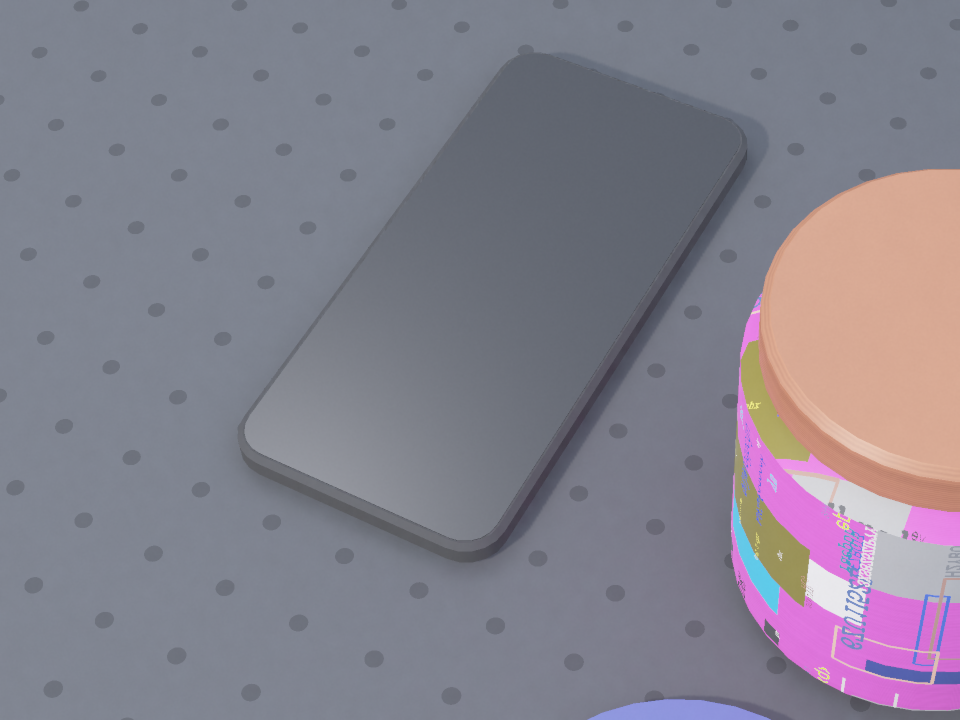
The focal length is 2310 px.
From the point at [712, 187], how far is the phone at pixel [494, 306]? ~0.069m
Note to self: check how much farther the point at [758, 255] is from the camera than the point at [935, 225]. ~0.121m
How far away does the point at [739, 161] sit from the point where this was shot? ~0.623m
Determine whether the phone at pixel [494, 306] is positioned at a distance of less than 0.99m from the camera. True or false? true
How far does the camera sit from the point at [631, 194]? ~0.616m
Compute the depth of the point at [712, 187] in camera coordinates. ~0.616m
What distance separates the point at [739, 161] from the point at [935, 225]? ~0.137m
